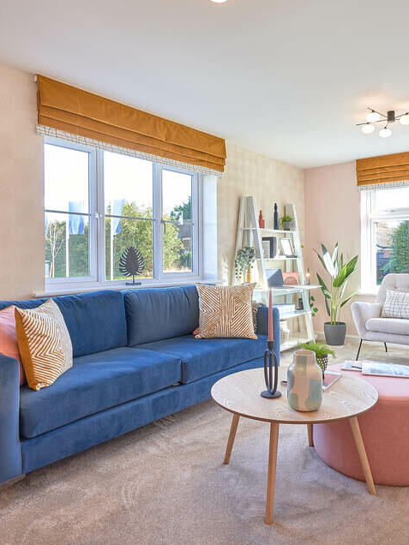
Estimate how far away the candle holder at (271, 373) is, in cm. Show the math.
Edges: (271, 341), (271, 399)
Physical size ≈ 28.4 cm
Size in the image = 399 - 341 = 58 px
Focal length ≈ 390 px
Depth = focal length * physical size / size in the image = 390 * 28.4 / 58 = 191.0 cm
